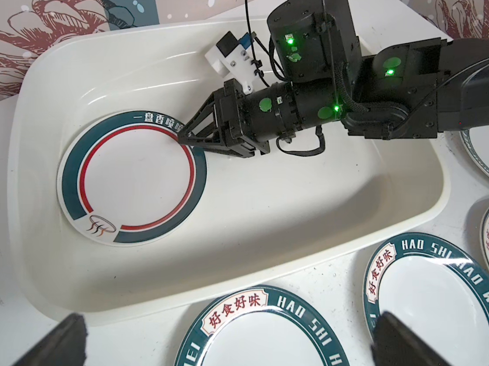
Sideways adjustment for the white plate at pixel (427, 282)?
=> Probably 24.7 cm to the right.
How far forward must the end effector still travel before its fingertips draw even with the white plate at pixel (427, 282)?
=> 19.4 cm from the fingertips.
